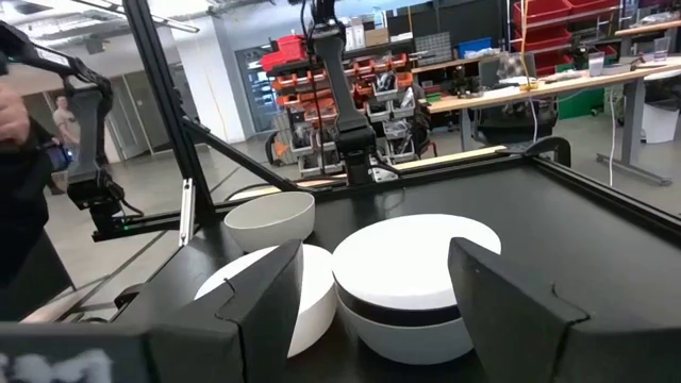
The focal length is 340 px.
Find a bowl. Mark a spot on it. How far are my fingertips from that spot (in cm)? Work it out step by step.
Where the fingertips would meet: at (375, 252), depth ≈ 10.9 cm
Bowl: at (284, 222), depth ≈ 56.2 cm
Forward = object depth − fingertip depth = 56.2 − 10.9 = 45.3 cm
Right of the fingertips ≈ -10.4 cm
Down from the fingertips ≈ 2.9 cm
Total distance = √(forward² + right² + down²) = √(45.3² + (-10.4)² + 2.9²) = 46.6 cm
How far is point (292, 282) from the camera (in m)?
0.088
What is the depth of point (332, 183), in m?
0.853
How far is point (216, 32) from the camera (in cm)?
514.3
